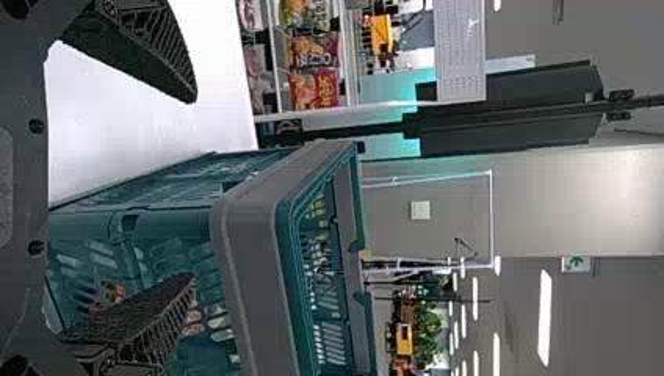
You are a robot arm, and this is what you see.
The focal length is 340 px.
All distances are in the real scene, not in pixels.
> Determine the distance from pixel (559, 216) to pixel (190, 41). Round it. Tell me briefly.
As the crow flies, pixel (559, 216) to pixel (190, 41) is 2.3 meters.
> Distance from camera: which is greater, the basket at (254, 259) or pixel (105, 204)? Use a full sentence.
For the basket at (254, 259) versus pixel (105, 204), the deeper object is pixel (105, 204).
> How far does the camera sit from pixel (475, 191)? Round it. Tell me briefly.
The camera is separated from pixel (475, 191) by 2.2 meters.
